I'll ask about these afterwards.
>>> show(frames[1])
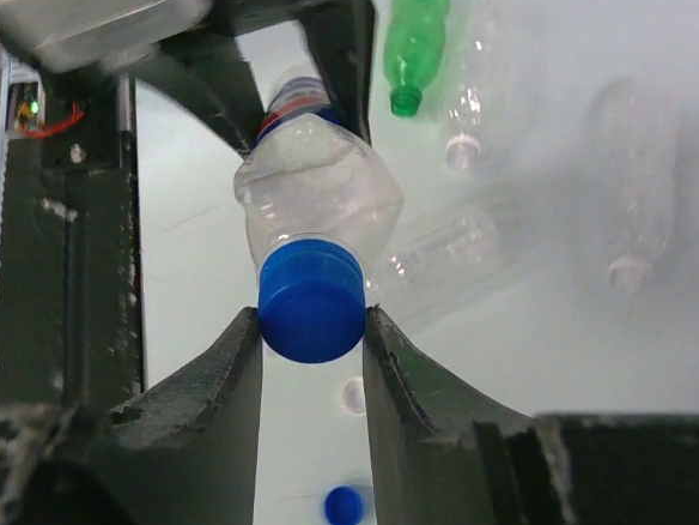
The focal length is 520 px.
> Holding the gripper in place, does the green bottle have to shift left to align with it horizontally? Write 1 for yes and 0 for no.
1
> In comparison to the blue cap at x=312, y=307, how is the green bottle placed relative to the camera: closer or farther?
Farther
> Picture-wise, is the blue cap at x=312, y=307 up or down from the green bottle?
Down
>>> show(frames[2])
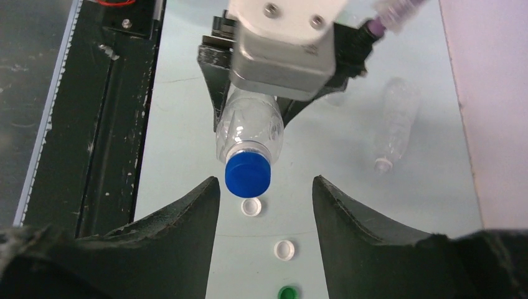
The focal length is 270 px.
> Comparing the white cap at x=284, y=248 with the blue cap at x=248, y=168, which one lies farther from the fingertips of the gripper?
The white cap
